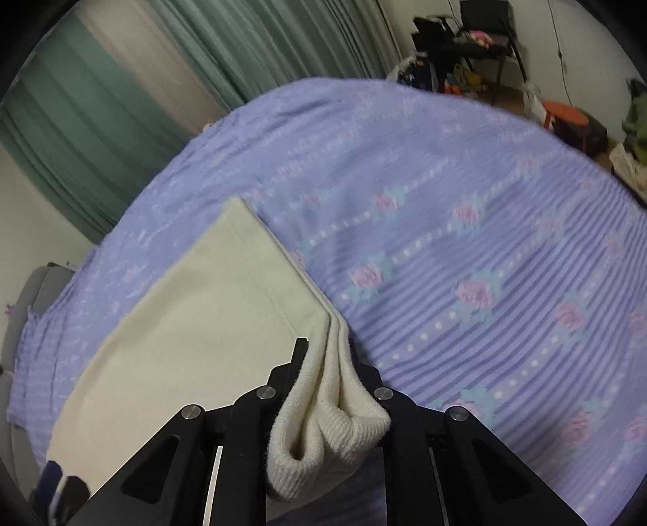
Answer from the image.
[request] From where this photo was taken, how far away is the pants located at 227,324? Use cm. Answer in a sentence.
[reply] From the viewpoint of this photo, the pants located at 227,324 are 17.0 centimetres away.
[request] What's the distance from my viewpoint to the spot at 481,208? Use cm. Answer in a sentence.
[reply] The camera is separated from the spot at 481,208 by 15.1 centimetres.
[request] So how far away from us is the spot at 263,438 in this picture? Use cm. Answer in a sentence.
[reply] The camera depth at the spot at 263,438 is 6.0 centimetres.
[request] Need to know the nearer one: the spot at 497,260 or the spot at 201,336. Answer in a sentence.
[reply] Comparing how far the spot at 497,260 and the spot at 201,336 are from the camera, the nearer is the spot at 497,260.
